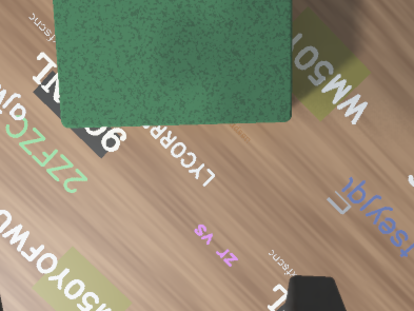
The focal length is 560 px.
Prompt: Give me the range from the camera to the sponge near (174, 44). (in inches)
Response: 9.6 in.

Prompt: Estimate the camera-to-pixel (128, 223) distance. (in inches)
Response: 11.3 in.

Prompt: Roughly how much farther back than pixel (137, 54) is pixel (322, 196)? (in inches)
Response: 1.6 in.

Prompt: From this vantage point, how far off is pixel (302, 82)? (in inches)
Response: 10.9 in.

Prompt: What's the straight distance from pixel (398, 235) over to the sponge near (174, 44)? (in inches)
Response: 5.8 in.

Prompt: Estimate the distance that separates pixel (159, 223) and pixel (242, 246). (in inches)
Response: 1.8 in.

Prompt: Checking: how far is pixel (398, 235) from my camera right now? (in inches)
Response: 11.2 in.

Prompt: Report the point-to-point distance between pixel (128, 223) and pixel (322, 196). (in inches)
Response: 3.9 in.

